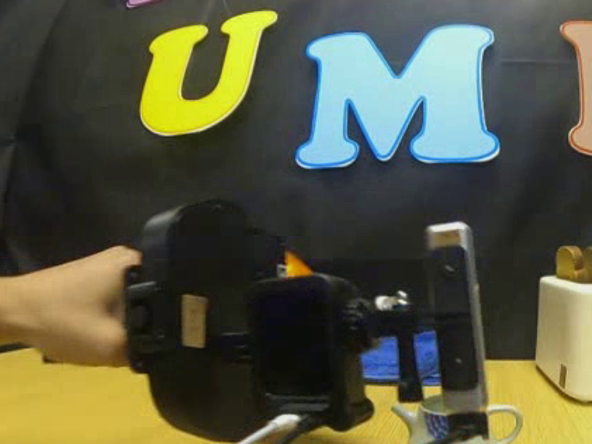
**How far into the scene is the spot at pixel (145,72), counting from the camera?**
93 centimetres

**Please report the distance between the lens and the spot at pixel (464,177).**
70 centimetres

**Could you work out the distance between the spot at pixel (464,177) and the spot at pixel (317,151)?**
26 centimetres

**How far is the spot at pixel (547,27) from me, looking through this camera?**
67 centimetres

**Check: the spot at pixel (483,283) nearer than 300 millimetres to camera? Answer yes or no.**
no

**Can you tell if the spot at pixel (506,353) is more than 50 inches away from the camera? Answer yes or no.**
no

